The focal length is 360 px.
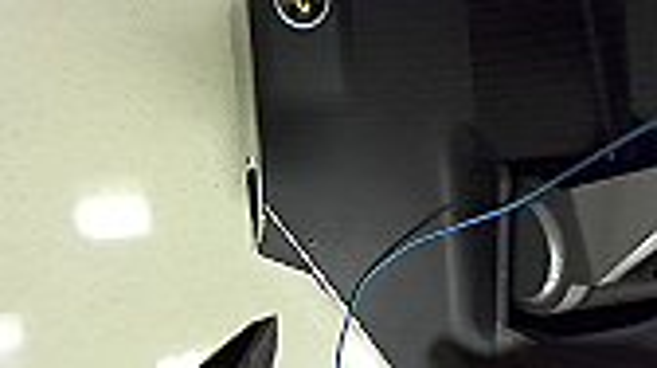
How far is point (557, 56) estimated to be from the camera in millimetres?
425

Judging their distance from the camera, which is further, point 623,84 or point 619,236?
point 623,84

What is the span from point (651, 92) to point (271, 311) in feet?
2.104

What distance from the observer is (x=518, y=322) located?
37.6 cm

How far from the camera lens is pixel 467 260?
0.355 m

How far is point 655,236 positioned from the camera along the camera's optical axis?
283 mm

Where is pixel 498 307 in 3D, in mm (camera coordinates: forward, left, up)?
(341, -163, -118)

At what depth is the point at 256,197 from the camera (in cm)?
38.0

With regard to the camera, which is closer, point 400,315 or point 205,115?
point 400,315

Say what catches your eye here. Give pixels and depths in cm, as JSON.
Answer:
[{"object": "pale floor", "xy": [119, 146], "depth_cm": 59.0}]

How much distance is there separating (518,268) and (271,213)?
0.235 meters

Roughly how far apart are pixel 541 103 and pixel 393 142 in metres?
0.197

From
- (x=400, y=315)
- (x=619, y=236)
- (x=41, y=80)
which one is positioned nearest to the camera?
(x=619, y=236)

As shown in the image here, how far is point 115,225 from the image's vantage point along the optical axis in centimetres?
60.7

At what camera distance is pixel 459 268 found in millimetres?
359

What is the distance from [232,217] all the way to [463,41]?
455 mm

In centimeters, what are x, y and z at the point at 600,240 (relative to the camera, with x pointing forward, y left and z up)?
(28.5, -21.8, -4.6)

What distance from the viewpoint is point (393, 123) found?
1.197 feet
